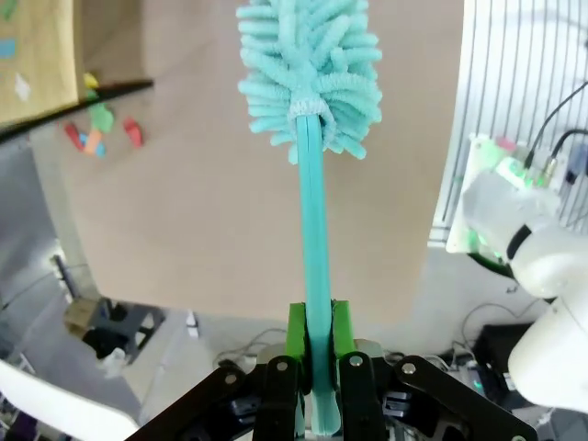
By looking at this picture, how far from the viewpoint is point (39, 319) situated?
199.3 centimetres

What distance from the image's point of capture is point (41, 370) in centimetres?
206.4

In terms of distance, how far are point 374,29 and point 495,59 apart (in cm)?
27.6

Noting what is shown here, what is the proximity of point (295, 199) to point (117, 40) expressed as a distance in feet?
1.115

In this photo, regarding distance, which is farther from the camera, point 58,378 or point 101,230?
point 58,378

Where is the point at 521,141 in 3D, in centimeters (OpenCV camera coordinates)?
(41.2, -15.6, 50.7)

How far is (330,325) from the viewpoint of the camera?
12.5 cm

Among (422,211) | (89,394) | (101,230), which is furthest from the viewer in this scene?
(89,394)

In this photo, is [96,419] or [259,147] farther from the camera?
[96,419]

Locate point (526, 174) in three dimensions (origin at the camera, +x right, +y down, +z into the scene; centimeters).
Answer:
(39.9, -9.1, 48.3)

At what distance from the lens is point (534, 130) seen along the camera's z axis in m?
0.493

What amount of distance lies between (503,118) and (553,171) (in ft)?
0.437

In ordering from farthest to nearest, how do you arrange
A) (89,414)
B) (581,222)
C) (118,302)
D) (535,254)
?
(118,302) → (89,414) → (581,222) → (535,254)

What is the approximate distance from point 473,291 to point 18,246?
287.0 centimetres

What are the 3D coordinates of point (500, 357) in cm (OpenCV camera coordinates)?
(110.3, 71.8, 149.2)

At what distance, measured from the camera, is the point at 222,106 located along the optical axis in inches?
15.71

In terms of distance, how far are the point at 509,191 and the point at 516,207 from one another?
4.0cm

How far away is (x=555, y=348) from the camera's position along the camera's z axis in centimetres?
27.7

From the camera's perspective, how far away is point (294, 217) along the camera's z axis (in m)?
0.471

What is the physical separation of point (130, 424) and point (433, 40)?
52.89 inches

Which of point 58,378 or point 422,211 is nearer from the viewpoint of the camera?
point 422,211

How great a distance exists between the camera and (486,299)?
5.196 feet

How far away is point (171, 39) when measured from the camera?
0.358 m
